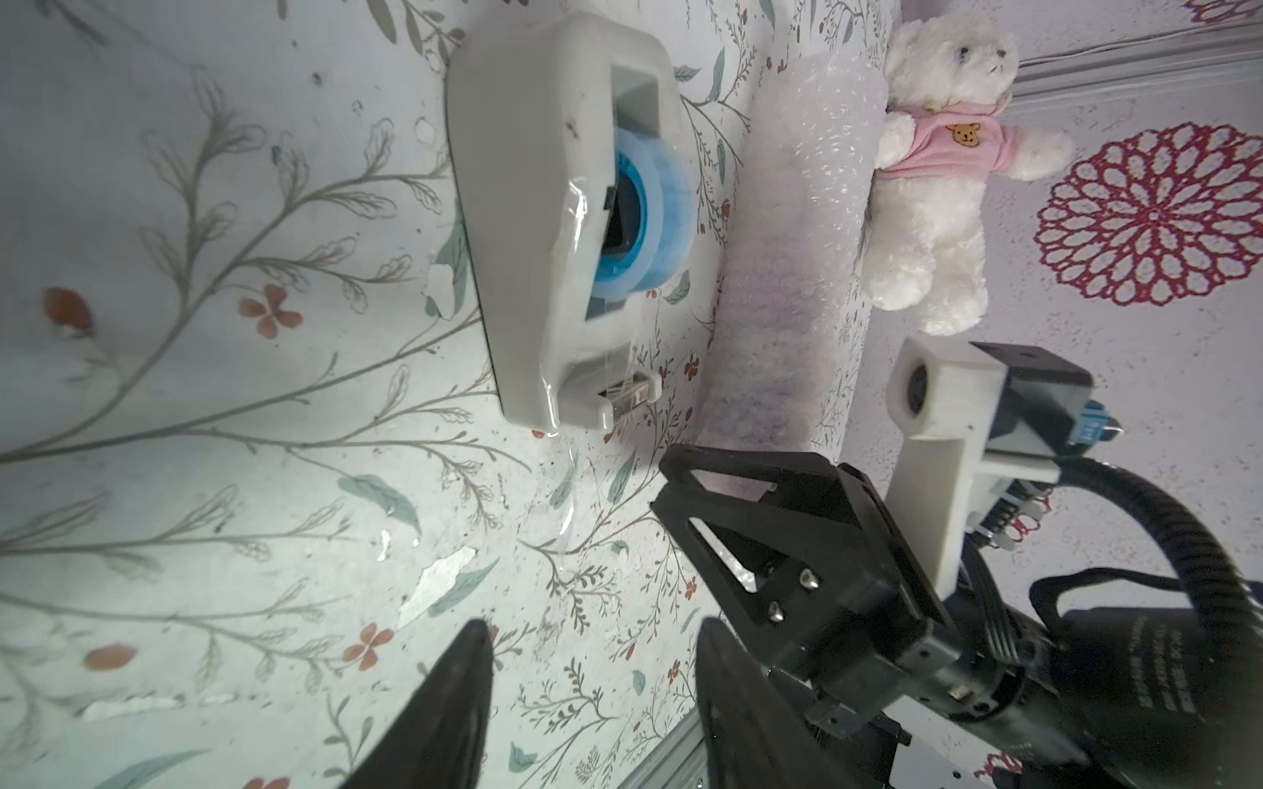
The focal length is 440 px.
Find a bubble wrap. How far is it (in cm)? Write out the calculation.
Position in the image: (778, 354)
Opposite edges: (729, 241), (856, 263)
Apparent size = √((856 − 729)² + (263 − 241)²) = 129 px
Real size ≈ 7.5 cm
Depth = focal length × real size / apparent size = 440 × 7.5 / 129 = 25.6 cm
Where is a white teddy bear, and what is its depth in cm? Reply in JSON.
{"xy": [944, 146], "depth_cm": 46.5}
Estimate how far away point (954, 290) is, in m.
0.498
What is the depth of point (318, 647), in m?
0.125
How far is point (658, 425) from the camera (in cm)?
24.1
